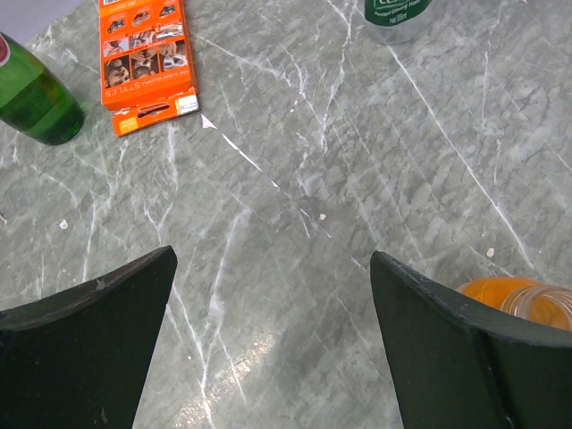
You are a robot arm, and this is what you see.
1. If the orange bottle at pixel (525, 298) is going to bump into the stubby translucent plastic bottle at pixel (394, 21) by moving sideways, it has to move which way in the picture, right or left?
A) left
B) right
A
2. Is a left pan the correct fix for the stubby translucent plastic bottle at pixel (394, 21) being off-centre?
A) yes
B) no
B
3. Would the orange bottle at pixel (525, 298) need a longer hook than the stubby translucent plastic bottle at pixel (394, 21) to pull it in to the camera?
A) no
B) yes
A
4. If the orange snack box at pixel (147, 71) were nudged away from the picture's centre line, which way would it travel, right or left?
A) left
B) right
A
